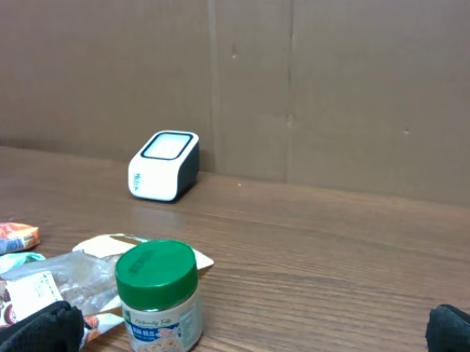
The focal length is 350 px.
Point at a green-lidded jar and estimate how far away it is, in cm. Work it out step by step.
Location: (158, 279)
Opposite edges: (122, 306), (199, 293)
Size in pixels = sqrt((199 - 122)^2 + (306 - 293)^2) = 78 px
True size ≈ 6.1 cm
Distance from the camera = focal length * true size / size in pixels = 350 * 6.1 / 78 = 27.4 cm
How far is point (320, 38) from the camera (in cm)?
54.5
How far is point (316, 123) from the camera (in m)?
0.60
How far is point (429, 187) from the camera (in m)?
0.58
